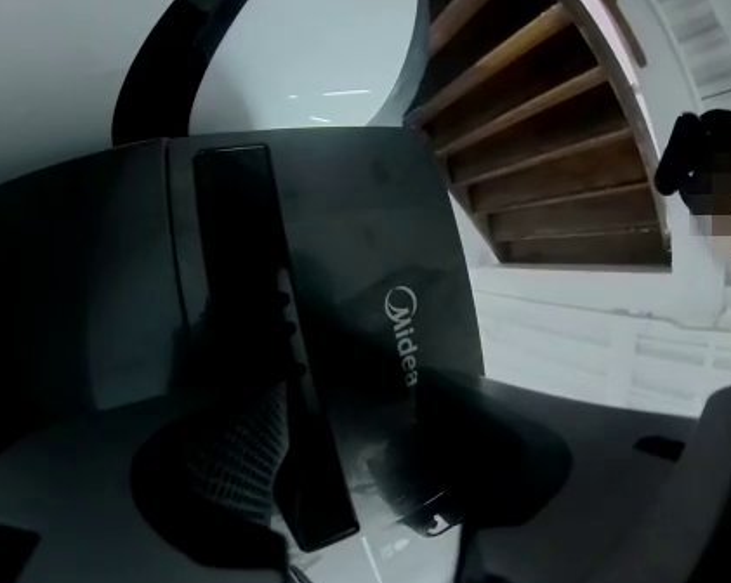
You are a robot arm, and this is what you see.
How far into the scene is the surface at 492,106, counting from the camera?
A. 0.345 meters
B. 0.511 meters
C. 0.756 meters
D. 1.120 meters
D
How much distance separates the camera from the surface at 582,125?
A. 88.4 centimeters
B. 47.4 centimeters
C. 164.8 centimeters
A
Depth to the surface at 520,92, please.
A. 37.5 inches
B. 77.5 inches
A
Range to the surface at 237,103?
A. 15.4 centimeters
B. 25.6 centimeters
B
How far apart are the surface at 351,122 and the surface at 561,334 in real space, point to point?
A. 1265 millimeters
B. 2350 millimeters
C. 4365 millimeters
B
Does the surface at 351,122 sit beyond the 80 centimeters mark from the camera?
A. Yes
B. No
B
